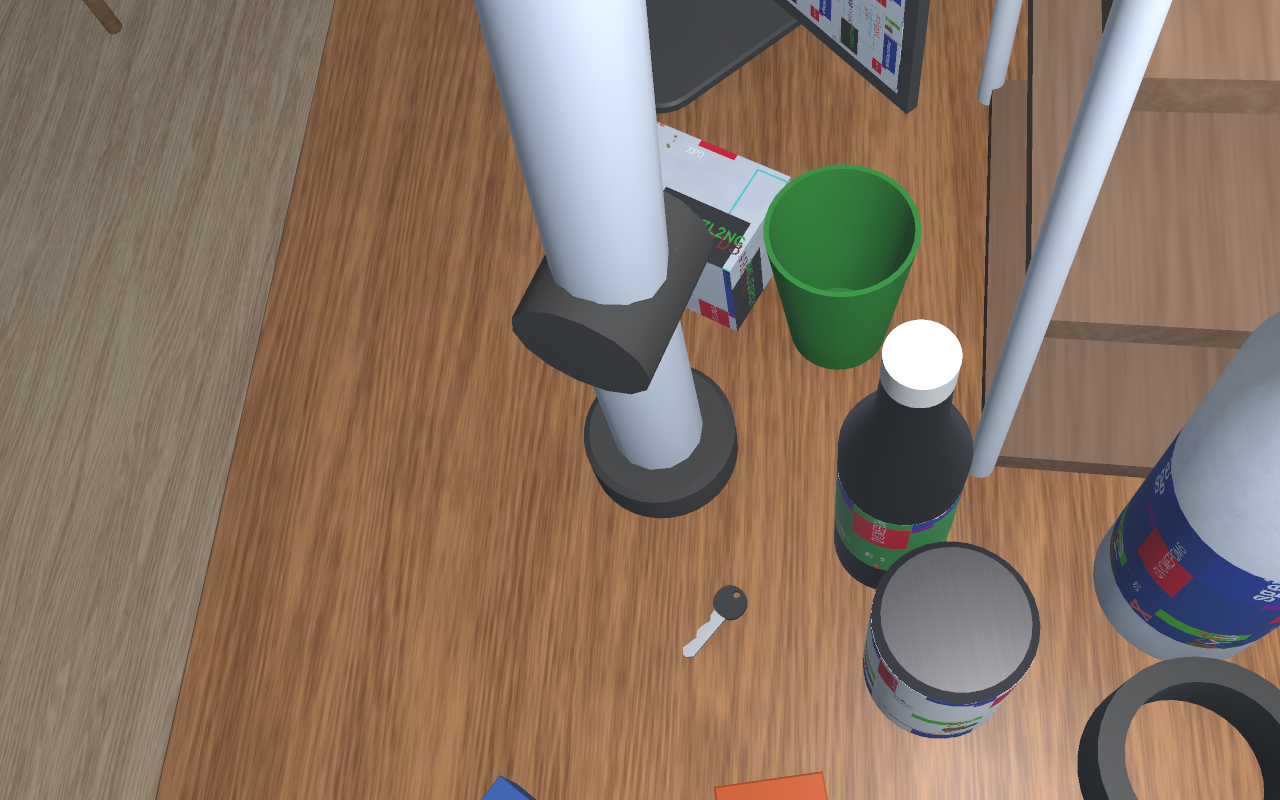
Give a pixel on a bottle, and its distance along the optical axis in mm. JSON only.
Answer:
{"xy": [902, 454], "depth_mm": 494}

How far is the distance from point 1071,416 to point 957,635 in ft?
0.628

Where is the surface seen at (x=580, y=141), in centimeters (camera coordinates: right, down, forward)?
(-1.9, -8.3, 37.7)

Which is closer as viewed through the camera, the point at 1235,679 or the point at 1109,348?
the point at 1235,679

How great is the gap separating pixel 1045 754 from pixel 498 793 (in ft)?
0.914

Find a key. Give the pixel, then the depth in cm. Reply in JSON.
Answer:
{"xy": [718, 616], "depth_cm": 64.7}

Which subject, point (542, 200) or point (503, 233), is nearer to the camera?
point (542, 200)

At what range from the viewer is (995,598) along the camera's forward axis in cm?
52.5

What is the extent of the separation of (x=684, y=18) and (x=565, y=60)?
508 millimetres

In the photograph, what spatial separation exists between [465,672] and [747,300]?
10.78 inches

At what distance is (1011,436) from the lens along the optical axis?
0.653 m

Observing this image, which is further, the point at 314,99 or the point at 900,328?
the point at 314,99

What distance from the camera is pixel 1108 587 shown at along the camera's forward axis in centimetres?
60.3

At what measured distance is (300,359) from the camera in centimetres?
75.6

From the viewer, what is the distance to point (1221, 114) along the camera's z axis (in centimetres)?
53.7

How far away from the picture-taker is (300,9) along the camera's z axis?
79.10 inches

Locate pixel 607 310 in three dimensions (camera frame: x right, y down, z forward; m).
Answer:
(-0.013, -0.037, 0.480)

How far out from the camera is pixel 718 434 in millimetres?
657

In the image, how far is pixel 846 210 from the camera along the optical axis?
0.657 m
